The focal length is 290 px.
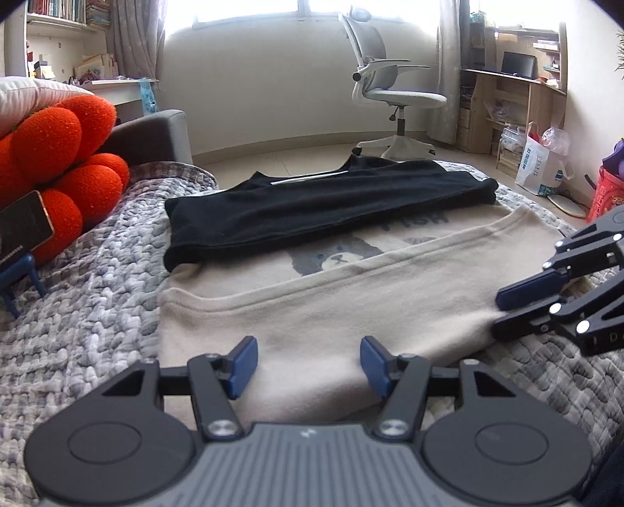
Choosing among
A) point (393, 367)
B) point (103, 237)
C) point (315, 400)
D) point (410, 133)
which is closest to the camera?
point (393, 367)

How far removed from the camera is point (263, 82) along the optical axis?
1.718m

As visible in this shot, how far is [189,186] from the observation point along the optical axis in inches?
22.71

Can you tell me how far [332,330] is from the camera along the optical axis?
0.179m

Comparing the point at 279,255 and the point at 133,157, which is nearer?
the point at 279,255

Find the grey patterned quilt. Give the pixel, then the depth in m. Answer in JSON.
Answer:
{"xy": [98, 292], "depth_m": 0.235}

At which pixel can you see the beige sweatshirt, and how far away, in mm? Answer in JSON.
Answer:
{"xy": [312, 312], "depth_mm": 192}

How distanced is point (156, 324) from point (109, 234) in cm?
24.7

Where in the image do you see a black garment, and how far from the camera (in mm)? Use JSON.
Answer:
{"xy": [324, 206], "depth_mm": 298}

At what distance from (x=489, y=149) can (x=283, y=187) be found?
2.421 meters

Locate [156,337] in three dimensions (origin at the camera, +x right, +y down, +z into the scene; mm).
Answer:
(-108, 45, 185)

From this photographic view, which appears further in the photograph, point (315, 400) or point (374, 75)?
point (374, 75)

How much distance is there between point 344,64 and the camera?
1.733 m

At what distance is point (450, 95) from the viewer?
1739 millimetres

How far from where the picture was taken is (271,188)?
34.1 cm

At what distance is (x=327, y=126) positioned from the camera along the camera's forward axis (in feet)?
6.617

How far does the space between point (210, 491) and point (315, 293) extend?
169 millimetres

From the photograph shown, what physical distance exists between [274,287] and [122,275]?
0.168m

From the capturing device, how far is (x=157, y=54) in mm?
1333

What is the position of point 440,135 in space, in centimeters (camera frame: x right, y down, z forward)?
(107.4, -112.0, 198.6)
